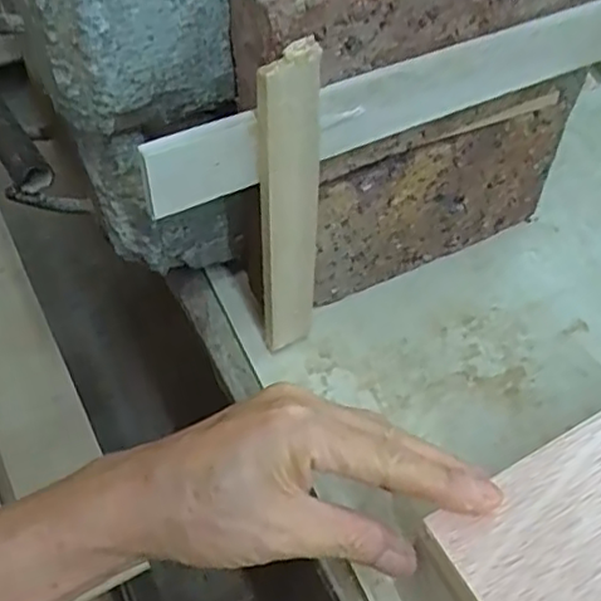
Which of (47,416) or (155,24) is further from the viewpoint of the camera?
(47,416)

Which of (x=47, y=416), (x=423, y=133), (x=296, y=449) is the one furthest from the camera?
(x=47, y=416)

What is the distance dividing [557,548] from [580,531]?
0.01 m

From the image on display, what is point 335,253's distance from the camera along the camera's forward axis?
1.366 ft

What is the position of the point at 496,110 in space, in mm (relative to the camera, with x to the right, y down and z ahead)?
(110, -107, 397)

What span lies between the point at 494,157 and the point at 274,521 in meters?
0.27

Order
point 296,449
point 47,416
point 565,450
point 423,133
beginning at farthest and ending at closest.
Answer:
1. point 47,416
2. point 423,133
3. point 565,450
4. point 296,449

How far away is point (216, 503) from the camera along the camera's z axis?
0.27 metres

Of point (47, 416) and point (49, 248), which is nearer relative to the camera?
point (47, 416)

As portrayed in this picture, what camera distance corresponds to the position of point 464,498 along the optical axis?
26.7 centimetres

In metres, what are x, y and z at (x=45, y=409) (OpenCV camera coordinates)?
(-0.248, 0.106, 0.680)

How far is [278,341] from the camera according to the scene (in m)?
0.42

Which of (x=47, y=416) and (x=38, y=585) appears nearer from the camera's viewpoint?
(x=38, y=585)

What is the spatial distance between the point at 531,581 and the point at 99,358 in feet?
3.67

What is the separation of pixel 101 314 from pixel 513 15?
1.04 metres

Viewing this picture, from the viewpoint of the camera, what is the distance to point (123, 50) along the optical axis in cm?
29.3

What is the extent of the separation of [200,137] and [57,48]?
72 millimetres

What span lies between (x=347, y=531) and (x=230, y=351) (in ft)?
0.61

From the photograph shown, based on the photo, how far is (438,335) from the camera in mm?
439

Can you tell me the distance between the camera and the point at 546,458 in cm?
29.1

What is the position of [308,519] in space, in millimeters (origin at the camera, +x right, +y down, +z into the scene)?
(3, 85, 273)

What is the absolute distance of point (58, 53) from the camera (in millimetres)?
294

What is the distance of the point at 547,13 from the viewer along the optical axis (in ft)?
1.17
